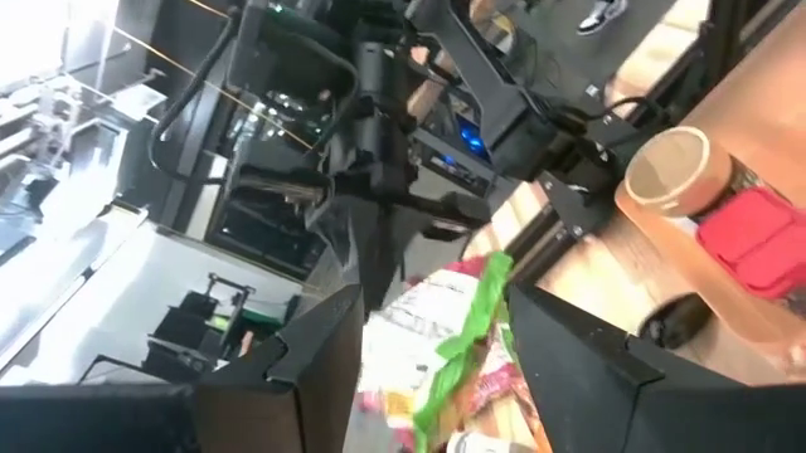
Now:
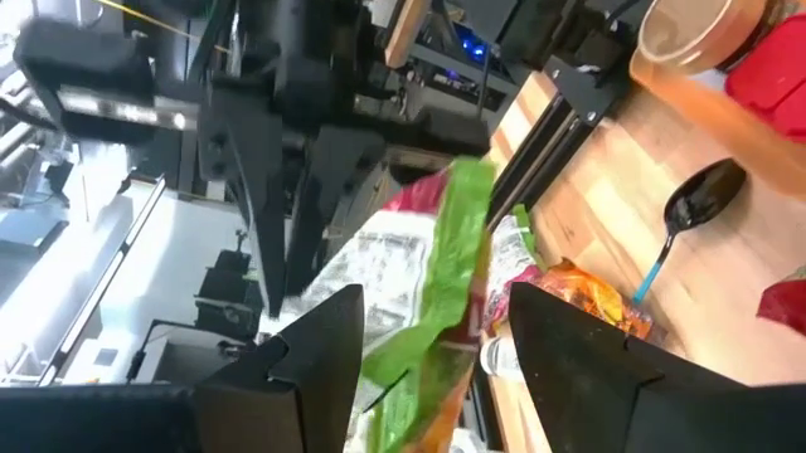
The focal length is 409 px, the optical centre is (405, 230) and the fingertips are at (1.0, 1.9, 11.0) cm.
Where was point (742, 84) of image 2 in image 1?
[710, 237]
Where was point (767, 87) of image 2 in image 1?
[731, 243]
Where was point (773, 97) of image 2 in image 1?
[736, 253]
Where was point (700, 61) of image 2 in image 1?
[676, 209]
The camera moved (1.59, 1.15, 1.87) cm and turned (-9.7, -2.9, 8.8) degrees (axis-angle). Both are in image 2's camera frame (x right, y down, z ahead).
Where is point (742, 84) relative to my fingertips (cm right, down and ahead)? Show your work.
Match in image 1: (710, 237)
Lens distortion: small
With the camera's turn undone = (710, 237) rotated by (9.7, 2.9, -8.8) degrees = (743, 115)
Parallax in y = 115 - 84 = 31 px
Pixels from centre = 115 - 230 = -115 px
Depth = (focal length * move down - pixels from centre * move ahead) / parallax = (409 * 1.15 - (-115) * 1.87) / 31 = (470.35 - (-215.05)) / 31 = 685.4 / 31 = 22.1 cm
Right of the camera ≈ 18.5 cm
Down from the camera ≈ -8.0 cm
From the fingertips = (right, down, depth) - fingertips = (18.5, -8.0, 22.1) - (1.0, 1.9, 11.0) = (17.5, -9.9, 11.1) cm
Between the fingers? no
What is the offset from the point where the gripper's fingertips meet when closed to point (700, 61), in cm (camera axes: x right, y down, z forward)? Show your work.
Match in image 1: (676, 209)
Lens distortion: small, but there's too little parallax to triangulate reliably
Estimated depth ≈ 23.2 cm
Right of the camera ≈ 17.0 cm
Down from the camera ≈ -9.8 cm
From the fingertips = (right, down, depth) - fingertips = (17.0, -9.8, 23.2) - (1.0, 1.9, 11.0) = (16.0, -11.7, 12.2) cm
Between the fingers? no
